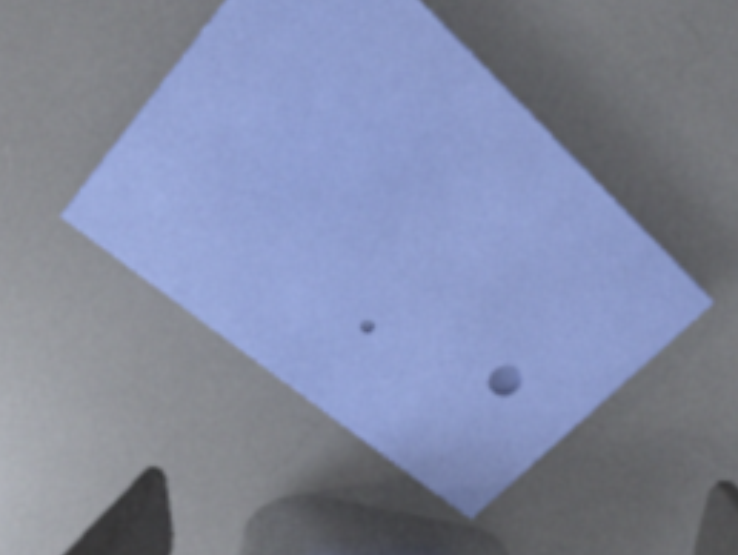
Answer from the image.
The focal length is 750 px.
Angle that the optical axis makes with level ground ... 70°
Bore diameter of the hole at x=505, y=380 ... 1 cm
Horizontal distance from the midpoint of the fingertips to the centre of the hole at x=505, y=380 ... 6 cm
